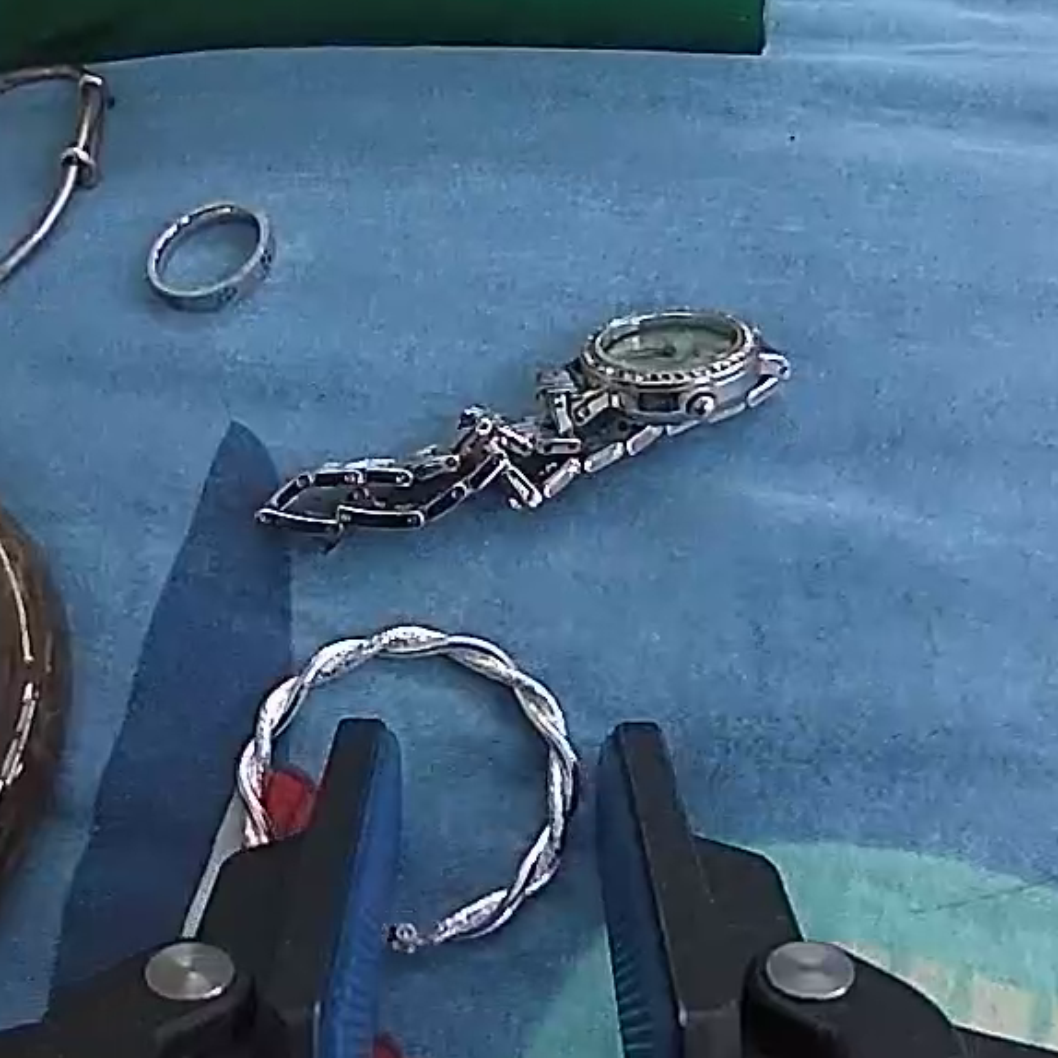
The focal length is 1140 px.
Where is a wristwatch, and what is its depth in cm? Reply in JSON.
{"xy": [670, 371], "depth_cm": 15.0}
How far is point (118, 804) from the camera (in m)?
0.128
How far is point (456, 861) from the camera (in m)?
0.120
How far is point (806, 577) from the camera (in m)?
0.133
